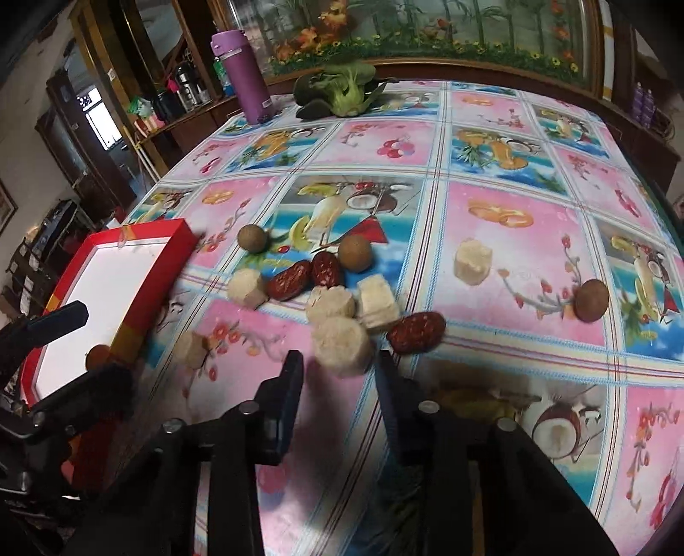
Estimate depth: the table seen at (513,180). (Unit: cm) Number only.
18.6
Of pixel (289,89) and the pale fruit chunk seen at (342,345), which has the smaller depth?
pale fruit chunk seen at (342,345)
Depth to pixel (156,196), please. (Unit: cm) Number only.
32.9
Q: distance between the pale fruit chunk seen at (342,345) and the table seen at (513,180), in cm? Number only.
21.4
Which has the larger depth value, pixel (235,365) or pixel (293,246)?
pixel (293,246)
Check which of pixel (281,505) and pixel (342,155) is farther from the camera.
pixel (342,155)
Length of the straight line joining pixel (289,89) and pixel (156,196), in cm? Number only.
109.6
